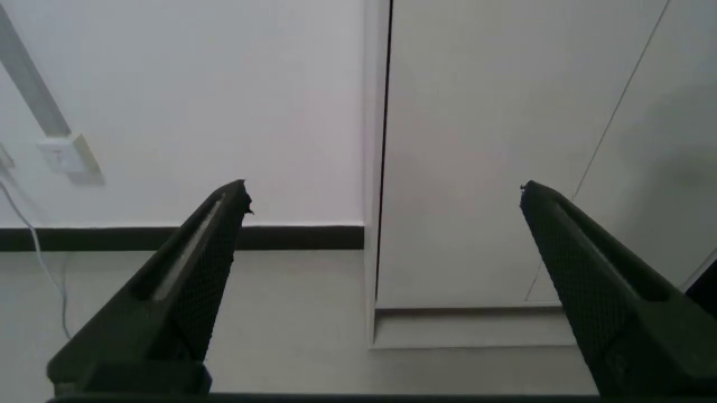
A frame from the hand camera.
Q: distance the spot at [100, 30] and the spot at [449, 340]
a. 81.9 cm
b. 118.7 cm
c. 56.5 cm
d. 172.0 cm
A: a.
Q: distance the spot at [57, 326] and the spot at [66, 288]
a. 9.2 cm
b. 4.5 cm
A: a.
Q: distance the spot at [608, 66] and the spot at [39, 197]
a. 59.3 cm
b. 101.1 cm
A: b.
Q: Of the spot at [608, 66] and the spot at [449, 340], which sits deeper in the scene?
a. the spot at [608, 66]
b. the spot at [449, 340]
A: b.
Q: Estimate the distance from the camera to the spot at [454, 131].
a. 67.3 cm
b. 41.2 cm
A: b.
